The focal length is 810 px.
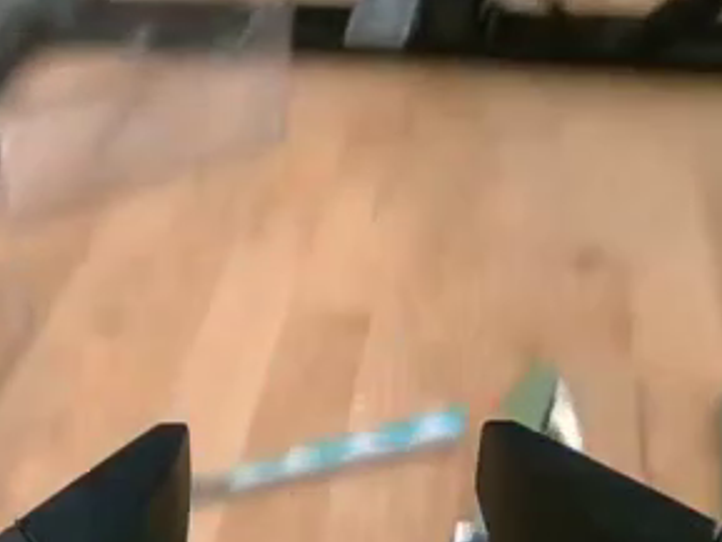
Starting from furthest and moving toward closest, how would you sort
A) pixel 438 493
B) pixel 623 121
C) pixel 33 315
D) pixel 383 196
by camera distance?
1. pixel 623 121
2. pixel 383 196
3. pixel 33 315
4. pixel 438 493

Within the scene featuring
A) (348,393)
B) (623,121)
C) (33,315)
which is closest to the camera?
(348,393)

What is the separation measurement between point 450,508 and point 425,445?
0.04 meters

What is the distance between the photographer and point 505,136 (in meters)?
0.60

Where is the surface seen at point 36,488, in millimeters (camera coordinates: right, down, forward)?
(-159, 106, 373)

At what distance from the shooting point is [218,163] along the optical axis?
574 millimetres

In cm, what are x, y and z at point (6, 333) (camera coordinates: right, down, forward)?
(-20.4, 3.6, 44.2)

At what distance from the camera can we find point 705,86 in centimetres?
64.0

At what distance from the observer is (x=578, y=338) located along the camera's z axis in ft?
1.48

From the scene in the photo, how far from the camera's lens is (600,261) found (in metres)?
0.50

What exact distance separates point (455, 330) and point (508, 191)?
5.28 inches

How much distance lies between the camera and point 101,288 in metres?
0.48

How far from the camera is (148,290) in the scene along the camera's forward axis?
478 mm

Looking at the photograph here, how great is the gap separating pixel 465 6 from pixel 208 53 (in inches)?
8.20

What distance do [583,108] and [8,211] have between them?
0.41m

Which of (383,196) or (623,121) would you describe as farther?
(623,121)

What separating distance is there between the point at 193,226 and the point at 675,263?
292 mm

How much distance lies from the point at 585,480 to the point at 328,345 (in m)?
0.36

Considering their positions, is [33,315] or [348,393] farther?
[33,315]

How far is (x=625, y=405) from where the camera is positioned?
0.42 m

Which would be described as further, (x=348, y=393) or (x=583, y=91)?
(x=583, y=91)

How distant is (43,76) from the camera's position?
66.3 cm

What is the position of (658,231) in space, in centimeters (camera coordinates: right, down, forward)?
(17.7, -2.3, 51.8)
